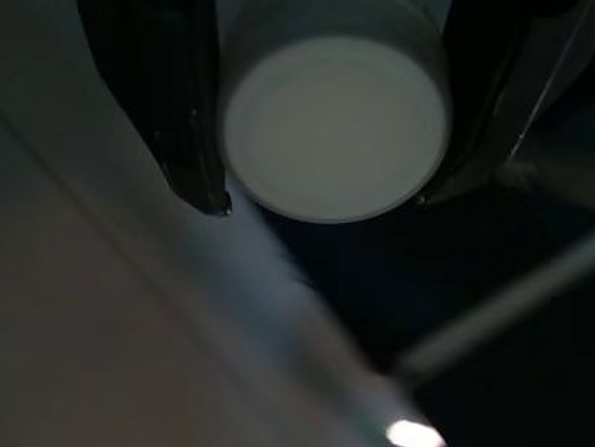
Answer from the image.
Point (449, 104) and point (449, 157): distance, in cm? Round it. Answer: The distance is about 1 centimetre.
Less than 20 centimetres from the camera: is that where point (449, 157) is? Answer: Yes.
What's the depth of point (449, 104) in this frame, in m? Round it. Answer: Point (449, 104) sits about 0.08 metres away.
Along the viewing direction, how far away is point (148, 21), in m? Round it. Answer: I'd say 0.07 metres.
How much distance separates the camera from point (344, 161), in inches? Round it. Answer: Somewhere near 3 inches.
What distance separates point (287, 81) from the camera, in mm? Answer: Point (287, 81) sits about 78 millimetres away.
